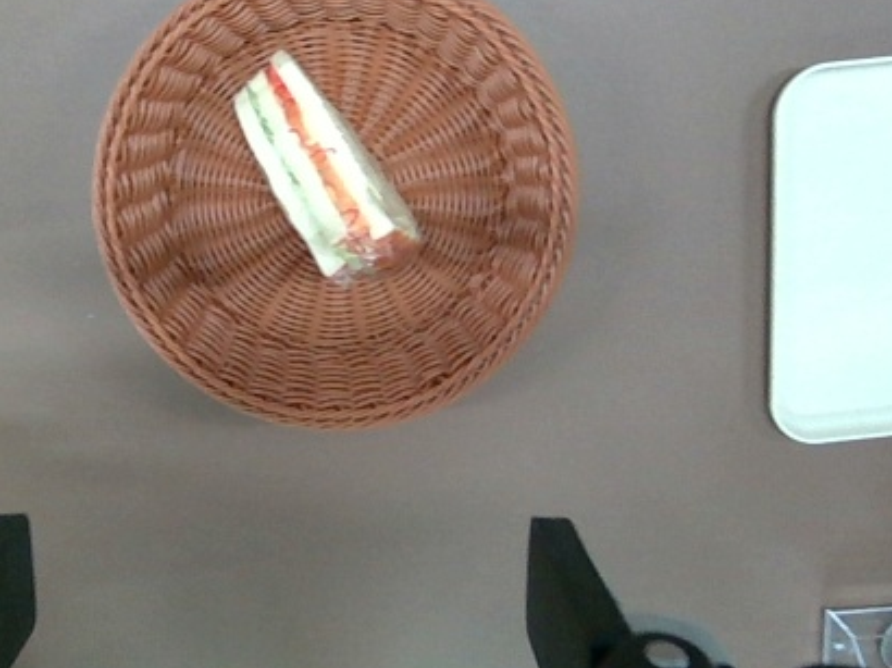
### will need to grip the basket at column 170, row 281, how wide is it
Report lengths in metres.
Approximately 0.292 m.

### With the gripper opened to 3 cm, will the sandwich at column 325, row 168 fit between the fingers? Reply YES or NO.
NO.

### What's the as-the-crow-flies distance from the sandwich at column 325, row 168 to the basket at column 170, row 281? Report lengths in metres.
Close to 0.151 m.

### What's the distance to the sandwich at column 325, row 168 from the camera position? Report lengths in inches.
Close to 18.2 in.

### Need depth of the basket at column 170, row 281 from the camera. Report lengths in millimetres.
About 550 mm.

